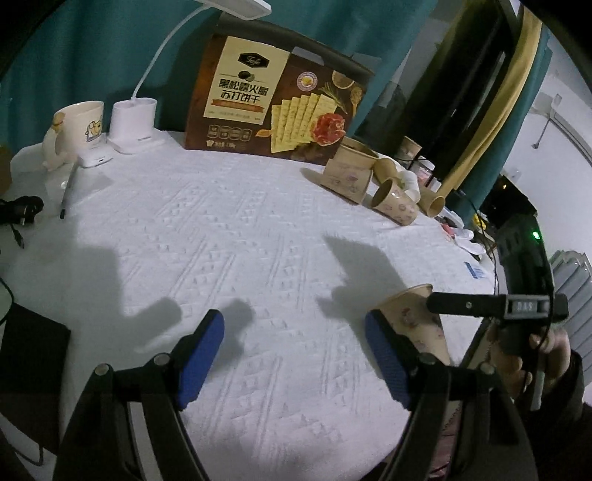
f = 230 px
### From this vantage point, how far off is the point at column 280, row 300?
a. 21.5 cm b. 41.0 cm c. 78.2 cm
a

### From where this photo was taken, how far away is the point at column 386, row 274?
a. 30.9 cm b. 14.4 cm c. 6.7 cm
a

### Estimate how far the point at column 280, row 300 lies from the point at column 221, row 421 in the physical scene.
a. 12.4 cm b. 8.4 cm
a

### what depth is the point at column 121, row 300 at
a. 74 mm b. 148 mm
b

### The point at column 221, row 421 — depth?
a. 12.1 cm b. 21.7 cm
a

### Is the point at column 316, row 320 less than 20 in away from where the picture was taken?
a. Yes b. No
a

